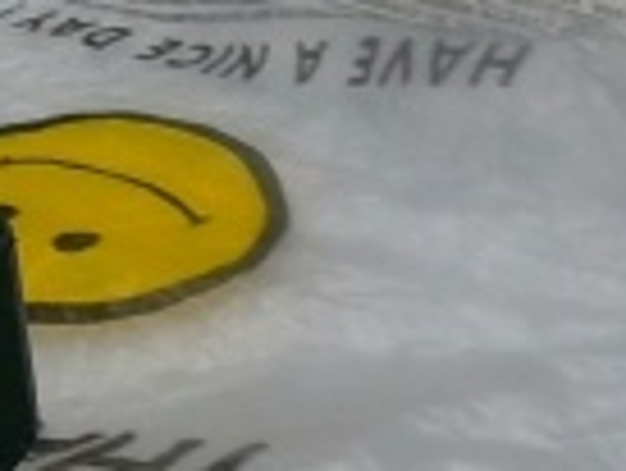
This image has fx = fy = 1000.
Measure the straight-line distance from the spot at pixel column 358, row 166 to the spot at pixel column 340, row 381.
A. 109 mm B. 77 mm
B
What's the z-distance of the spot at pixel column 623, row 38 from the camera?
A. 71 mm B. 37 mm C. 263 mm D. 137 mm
C
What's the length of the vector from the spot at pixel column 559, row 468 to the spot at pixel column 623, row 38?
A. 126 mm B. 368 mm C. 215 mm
A
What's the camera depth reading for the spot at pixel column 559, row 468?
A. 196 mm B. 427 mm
A
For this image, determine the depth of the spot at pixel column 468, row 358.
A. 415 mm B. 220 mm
B
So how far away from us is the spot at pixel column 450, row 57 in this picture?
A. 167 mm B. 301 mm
B
